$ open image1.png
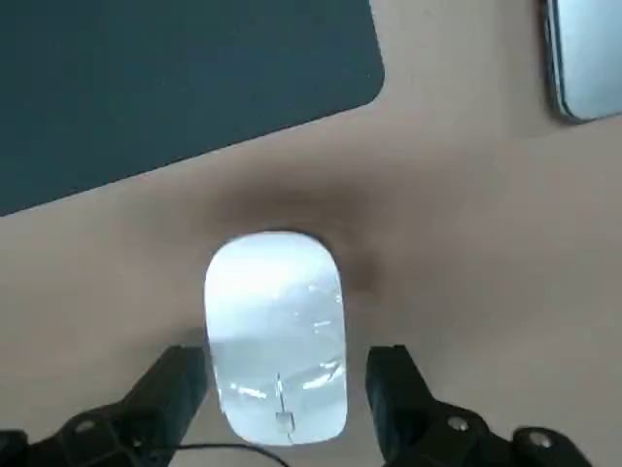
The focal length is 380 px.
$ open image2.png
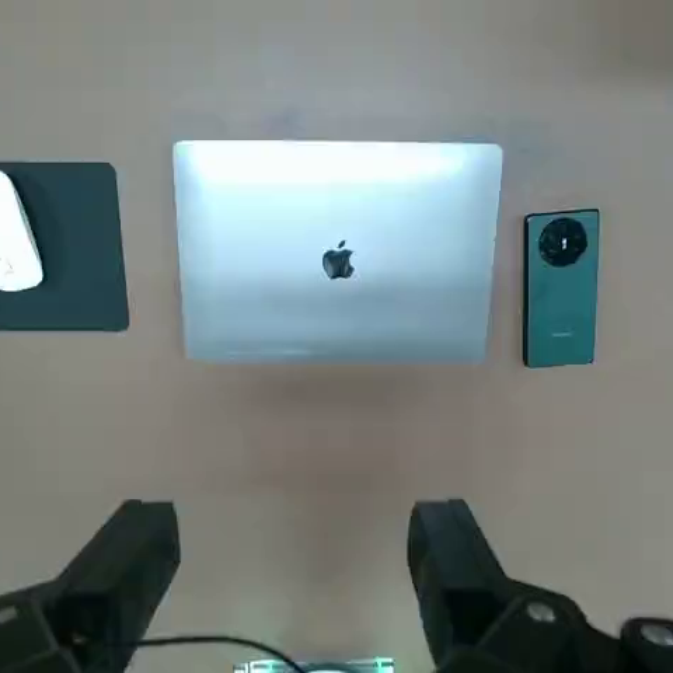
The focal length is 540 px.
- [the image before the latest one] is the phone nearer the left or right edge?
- Right.
